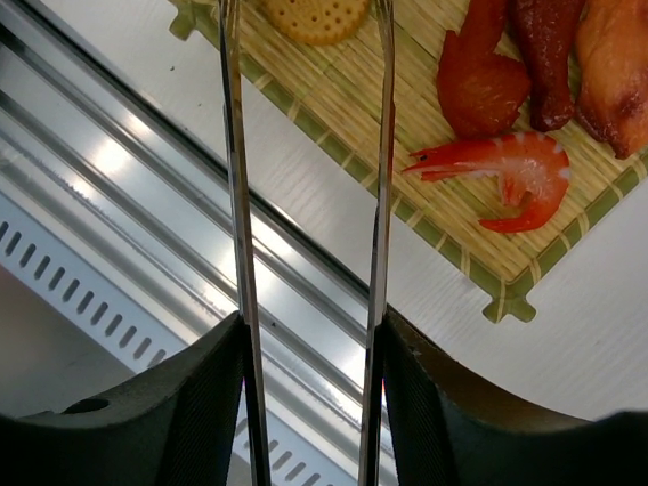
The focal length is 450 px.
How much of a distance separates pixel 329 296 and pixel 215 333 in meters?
0.135

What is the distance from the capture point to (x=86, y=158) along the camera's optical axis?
251 mm

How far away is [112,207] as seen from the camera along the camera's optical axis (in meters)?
0.254

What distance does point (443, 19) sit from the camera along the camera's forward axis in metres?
0.208

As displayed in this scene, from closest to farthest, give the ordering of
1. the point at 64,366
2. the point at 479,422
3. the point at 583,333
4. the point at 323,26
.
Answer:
the point at 479,422 → the point at 323,26 → the point at 583,333 → the point at 64,366

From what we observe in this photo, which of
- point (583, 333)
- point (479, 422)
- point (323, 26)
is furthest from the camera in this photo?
point (583, 333)

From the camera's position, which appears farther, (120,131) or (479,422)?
(120,131)

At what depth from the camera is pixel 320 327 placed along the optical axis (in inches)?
9.96

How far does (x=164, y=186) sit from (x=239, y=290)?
0.071 m

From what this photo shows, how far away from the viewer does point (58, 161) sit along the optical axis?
0.253m

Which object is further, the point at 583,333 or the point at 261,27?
the point at 583,333

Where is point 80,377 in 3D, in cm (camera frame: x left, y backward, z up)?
(15.6, -28.1, -8.6)

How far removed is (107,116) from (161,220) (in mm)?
63

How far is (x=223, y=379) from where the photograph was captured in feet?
0.341

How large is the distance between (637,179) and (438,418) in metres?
0.191

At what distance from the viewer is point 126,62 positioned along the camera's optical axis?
237mm

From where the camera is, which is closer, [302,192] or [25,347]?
[302,192]

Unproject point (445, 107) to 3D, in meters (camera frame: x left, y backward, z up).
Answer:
(-0.056, -0.208, 0.062)

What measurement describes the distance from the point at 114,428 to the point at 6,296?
0.283m

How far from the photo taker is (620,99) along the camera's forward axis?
0.189 metres

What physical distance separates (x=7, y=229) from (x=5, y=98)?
2.98 inches

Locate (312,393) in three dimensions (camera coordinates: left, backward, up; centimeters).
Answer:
(0.7, -26.1, -8.9)

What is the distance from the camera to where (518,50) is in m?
0.205
